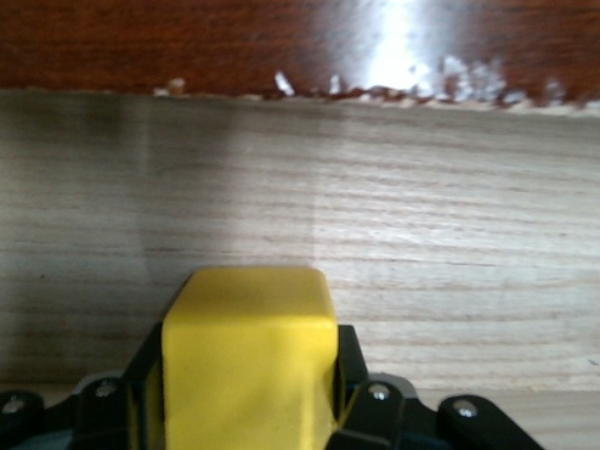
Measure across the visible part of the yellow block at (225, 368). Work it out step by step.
Physical span ≈ 4.8 cm
Edge pixels: (164, 368), (333, 368)
Span in the image = 333 - 164 = 169 px
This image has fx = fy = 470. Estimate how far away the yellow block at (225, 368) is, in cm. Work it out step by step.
Distance = focal length * physical span / span in the image = 470 * 4.8 / 169 = 13.3 cm
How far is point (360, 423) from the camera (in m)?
0.102
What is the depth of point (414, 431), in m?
0.104
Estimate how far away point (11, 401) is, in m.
0.108
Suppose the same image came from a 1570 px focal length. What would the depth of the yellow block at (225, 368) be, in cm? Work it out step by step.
Distance = focal length * physical span / span in the image = 1570 * 4.8 / 169 = 44.6 cm
